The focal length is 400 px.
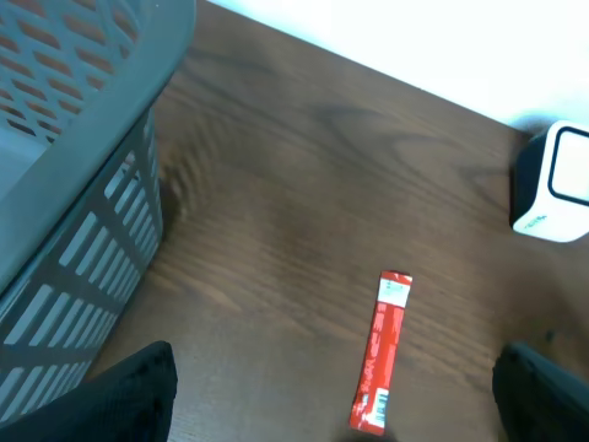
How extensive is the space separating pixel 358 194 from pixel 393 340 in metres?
0.166

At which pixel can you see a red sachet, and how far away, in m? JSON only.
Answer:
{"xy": [382, 350], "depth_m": 0.396}

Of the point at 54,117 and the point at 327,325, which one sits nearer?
the point at 54,117

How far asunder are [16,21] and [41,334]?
183mm

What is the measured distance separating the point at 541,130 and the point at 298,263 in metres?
0.390

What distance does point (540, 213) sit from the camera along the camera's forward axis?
42.8 centimetres

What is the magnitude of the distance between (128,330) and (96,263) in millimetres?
154

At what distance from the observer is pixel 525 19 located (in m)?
0.401

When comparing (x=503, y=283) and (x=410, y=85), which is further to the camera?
(x=410, y=85)

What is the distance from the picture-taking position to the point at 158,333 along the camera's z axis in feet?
1.245

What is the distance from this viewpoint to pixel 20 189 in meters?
0.128

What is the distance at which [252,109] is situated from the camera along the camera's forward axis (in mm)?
477

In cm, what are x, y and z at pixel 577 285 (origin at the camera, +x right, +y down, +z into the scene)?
(34.9, 8.0, 45.6)

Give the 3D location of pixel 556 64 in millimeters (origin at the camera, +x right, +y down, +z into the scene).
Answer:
(303, -182, 431)

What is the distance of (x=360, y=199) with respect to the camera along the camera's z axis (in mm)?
456

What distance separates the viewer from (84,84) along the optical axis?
0.276 metres

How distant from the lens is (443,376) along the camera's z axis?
398mm

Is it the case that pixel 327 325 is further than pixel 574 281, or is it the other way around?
pixel 574 281
